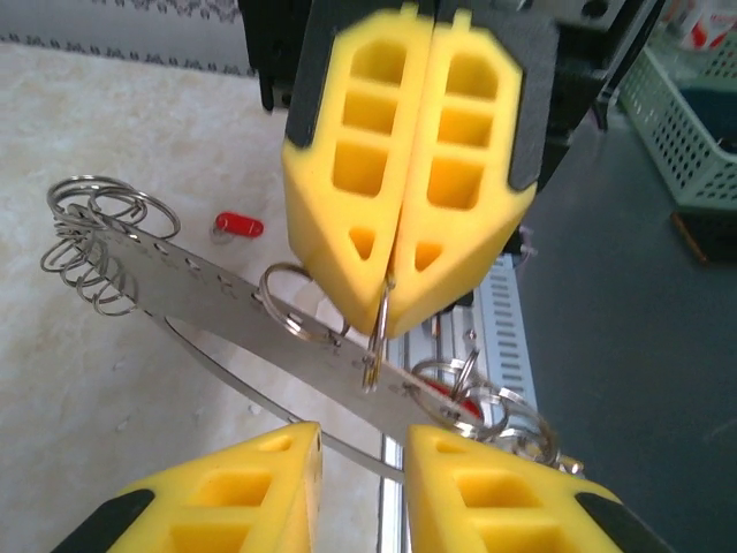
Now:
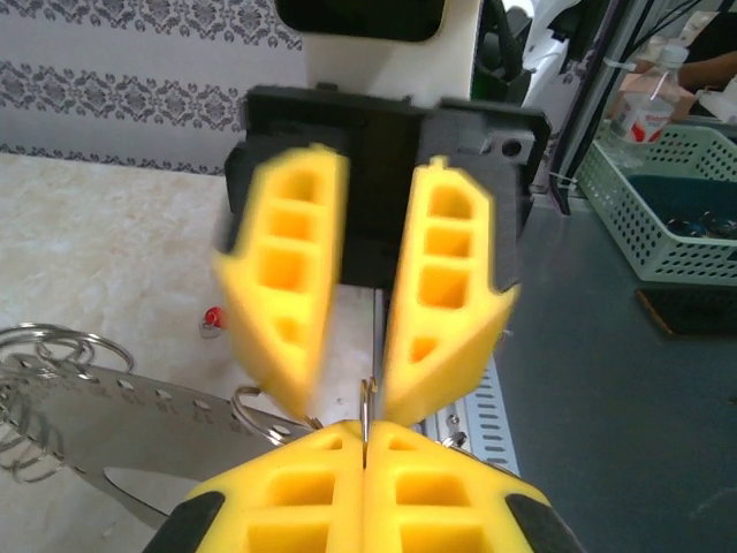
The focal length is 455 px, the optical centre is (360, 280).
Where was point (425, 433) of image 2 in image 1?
[440, 348]
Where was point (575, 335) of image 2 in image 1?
[602, 258]
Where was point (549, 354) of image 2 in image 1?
[574, 275]
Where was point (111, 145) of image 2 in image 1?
[112, 37]
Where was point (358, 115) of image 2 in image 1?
moved
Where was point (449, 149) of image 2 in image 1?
moved
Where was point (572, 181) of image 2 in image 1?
[614, 94]
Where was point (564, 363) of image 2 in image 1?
[589, 285]
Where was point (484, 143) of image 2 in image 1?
moved
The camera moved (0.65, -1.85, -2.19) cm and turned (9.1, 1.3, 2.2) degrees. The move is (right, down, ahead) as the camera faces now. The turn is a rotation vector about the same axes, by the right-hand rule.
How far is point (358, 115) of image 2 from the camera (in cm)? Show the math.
In image 1: it moved, so can't triangulate
Depth ≈ 12.8 cm
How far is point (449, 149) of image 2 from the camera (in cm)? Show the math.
In image 1: it moved, so can't triangulate
Depth ≈ 11.9 cm
